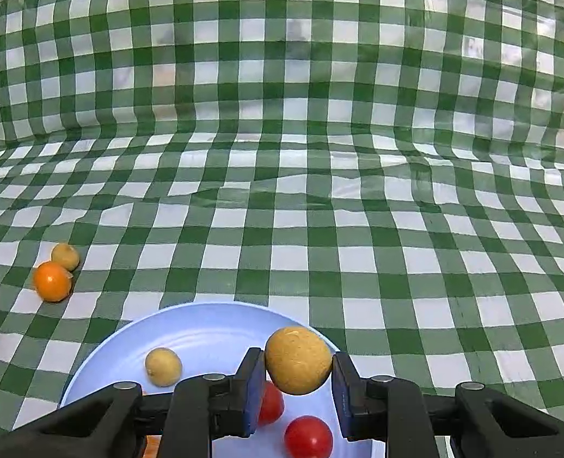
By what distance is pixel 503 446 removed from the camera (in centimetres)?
5.7

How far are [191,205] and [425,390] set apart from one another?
0.983ft

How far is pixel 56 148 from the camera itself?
0.56 meters

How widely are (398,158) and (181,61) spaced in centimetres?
32.4

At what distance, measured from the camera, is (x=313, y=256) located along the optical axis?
0.38m

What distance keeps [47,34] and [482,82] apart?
0.64m

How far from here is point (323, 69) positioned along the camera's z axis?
0.53 metres

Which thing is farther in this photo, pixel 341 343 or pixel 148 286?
pixel 148 286

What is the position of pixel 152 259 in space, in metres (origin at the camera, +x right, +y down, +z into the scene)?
(-0.122, 0.027, 0.371)

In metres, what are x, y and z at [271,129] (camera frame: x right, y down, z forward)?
(-0.015, -0.141, 0.568)

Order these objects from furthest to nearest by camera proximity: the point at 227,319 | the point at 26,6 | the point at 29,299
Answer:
the point at 26,6 > the point at 29,299 > the point at 227,319

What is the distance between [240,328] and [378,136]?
0.37m

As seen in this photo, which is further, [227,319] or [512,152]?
[512,152]

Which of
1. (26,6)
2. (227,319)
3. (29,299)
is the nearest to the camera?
(227,319)

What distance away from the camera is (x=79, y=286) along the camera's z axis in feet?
1.14

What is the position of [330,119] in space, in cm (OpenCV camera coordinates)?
(6.9, -15.8, 56.9)

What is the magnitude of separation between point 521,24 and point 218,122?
1.565 feet

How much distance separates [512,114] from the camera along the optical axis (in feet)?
1.73

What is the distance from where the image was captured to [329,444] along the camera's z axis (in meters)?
0.21

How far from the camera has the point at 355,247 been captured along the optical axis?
0.39 metres

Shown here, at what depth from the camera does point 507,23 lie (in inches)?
18.66

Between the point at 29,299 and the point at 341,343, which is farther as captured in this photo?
the point at 29,299

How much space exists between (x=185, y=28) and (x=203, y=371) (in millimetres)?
450
